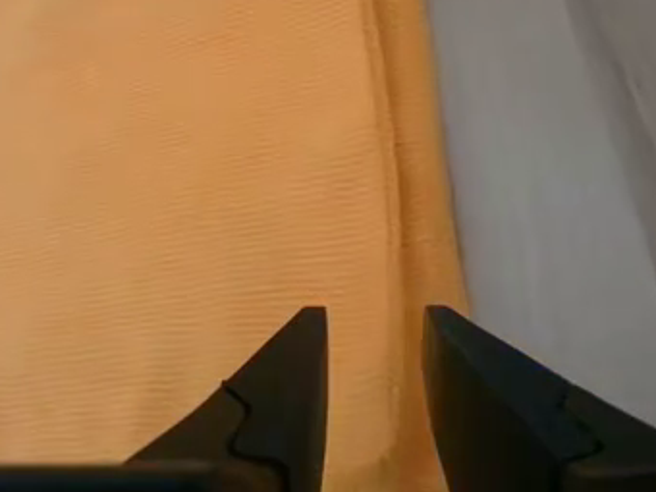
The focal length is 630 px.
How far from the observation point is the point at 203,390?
149mm

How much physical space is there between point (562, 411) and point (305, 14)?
0.140 m

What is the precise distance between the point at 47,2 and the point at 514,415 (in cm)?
21.4

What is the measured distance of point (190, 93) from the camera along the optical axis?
18.1cm

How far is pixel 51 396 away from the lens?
160mm

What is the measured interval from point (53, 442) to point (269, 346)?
0.322 ft

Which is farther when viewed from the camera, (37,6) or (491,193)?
(37,6)

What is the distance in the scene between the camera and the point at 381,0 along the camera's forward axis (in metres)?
0.171

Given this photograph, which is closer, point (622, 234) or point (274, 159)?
point (622, 234)

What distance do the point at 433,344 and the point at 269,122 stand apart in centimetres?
9.1

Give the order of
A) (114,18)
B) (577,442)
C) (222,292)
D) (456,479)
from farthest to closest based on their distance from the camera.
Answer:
(114,18) → (222,292) → (456,479) → (577,442)

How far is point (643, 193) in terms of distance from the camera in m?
0.135

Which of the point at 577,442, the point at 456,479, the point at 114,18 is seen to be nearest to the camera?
the point at 577,442

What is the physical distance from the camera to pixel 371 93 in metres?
0.160

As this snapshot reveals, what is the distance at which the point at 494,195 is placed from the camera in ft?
0.477

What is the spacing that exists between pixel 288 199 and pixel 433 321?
0.067 metres

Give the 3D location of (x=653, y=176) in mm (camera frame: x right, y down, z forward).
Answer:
(70, -15, 135)

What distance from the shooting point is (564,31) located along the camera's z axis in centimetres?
15.3

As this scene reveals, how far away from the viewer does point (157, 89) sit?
185mm

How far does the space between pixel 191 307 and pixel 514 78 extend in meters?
0.098

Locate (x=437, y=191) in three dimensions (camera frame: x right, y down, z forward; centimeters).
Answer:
(2.6, -1.3, 14.8)

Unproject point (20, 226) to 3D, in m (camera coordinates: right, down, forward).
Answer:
(-0.092, -0.006, 0.184)

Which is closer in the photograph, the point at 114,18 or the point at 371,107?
the point at 371,107
